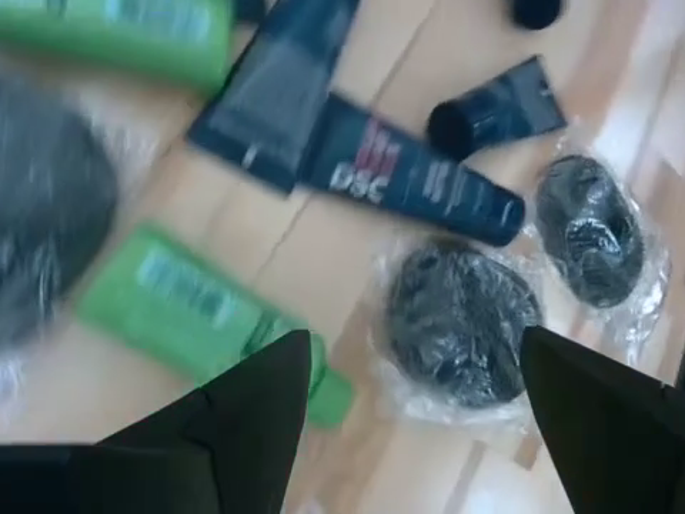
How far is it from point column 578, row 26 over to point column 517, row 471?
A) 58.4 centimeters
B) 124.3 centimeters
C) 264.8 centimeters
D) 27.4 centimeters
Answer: D
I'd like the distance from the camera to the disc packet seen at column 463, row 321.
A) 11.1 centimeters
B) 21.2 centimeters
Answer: B
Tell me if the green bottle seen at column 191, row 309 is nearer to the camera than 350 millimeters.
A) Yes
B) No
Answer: A
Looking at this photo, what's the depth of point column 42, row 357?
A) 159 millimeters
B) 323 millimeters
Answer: A
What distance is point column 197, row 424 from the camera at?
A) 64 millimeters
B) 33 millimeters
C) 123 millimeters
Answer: A
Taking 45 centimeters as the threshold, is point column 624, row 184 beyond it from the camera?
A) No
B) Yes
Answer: A
